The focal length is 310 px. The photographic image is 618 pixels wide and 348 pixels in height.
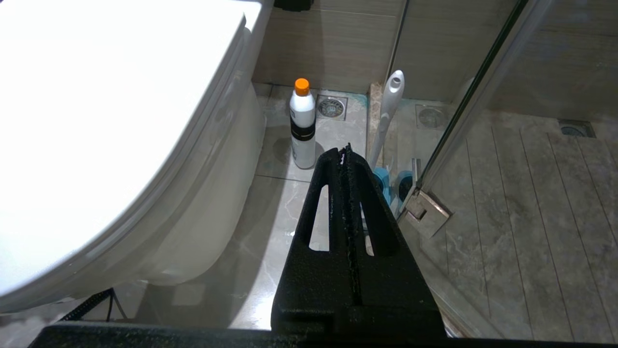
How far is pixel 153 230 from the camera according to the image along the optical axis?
0.402 meters

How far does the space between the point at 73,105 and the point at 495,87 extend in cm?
50.6

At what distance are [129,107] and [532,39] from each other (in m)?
0.453

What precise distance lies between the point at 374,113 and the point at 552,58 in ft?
2.267

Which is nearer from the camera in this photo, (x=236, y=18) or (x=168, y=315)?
(x=236, y=18)

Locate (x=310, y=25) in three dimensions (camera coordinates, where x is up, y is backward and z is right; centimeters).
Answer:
(42.2, -87.8, 0.6)

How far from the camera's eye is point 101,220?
1.078ft

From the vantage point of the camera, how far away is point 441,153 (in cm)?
39.2

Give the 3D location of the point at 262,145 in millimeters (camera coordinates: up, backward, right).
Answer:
(89, -940, -140)

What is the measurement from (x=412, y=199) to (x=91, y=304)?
0.730 meters

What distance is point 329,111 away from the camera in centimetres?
101.8

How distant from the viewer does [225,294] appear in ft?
2.364

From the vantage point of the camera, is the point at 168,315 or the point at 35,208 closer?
the point at 35,208

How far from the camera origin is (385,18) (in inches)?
32.57

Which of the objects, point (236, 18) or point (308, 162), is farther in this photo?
point (308, 162)

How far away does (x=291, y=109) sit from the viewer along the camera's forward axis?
0.728m

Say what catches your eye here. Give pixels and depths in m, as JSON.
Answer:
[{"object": "cleaner", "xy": [302, 124], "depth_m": 0.743}]

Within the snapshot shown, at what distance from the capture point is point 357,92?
1051mm
